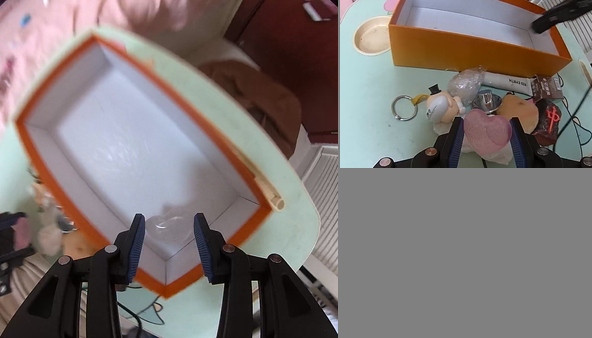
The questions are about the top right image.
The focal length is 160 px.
Q1. Which object has the greater depth, the wrapped ball at (x=464, y=84) or the dark red block at (x=548, y=122)? Reply in plain English.
A1. It's the dark red block.

Q2. Width of the wrapped ball at (x=464, y=84) please. (in mm) Reply in plain English.
A2. About 30 mm.

